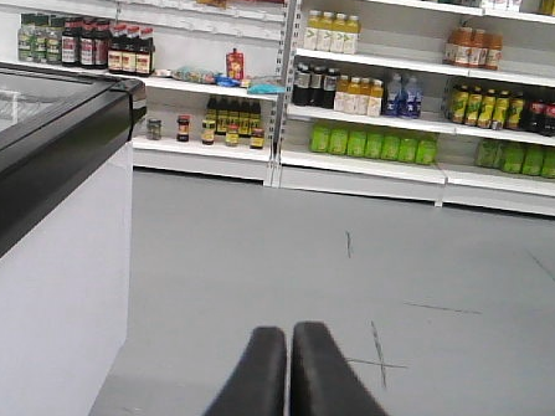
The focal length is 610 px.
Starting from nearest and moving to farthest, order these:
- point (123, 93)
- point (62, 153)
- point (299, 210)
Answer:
1. point (62, 153)
2. point (123, 93)
3. point (299, 210)

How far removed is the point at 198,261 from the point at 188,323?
438mm

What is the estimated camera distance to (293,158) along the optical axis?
3147mm

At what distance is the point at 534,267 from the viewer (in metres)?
2.584

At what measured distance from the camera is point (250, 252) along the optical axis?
238.8cm

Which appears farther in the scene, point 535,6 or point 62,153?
point 535,6

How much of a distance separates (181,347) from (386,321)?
690mm

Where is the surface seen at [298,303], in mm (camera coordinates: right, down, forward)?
(71, 325, 2068)

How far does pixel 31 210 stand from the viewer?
0.600 metres

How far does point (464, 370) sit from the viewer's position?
5.824ft

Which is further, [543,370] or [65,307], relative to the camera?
[543,370]

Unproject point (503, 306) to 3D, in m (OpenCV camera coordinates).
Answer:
(0.813, 0.354, 2.198)

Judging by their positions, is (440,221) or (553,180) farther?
(553,180)

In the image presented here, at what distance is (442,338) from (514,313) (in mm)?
374

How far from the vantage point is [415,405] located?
1596 mm

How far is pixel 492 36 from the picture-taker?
3.134 metres

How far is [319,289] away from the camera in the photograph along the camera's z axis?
2.165 metres

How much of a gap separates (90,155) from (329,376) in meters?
0.703

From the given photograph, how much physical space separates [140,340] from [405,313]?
887mm

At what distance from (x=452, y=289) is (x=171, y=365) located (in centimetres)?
113.7

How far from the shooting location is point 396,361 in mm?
1798

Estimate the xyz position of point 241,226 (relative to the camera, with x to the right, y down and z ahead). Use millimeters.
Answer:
(-154, 81, 2618)

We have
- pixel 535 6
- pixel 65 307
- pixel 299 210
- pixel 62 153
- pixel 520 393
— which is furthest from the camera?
pixel 535 6
